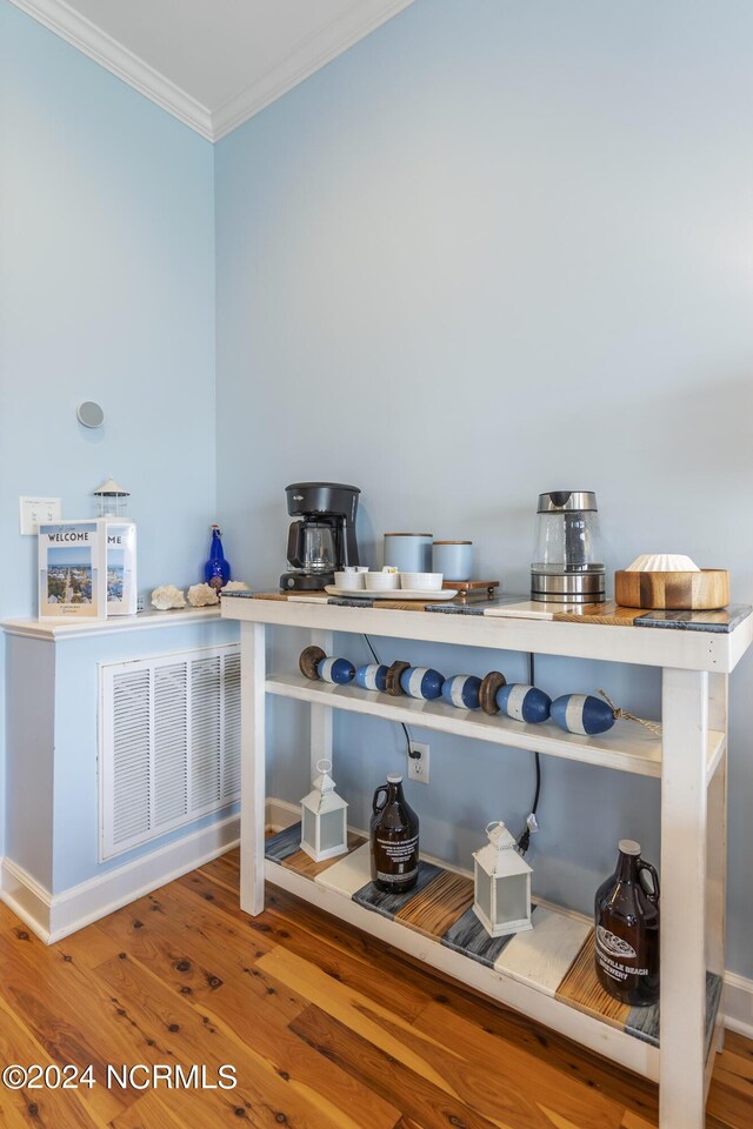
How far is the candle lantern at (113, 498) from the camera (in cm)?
205.5
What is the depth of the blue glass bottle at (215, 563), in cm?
230.5
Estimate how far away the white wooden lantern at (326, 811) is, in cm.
170.8
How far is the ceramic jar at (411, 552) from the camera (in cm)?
159.5
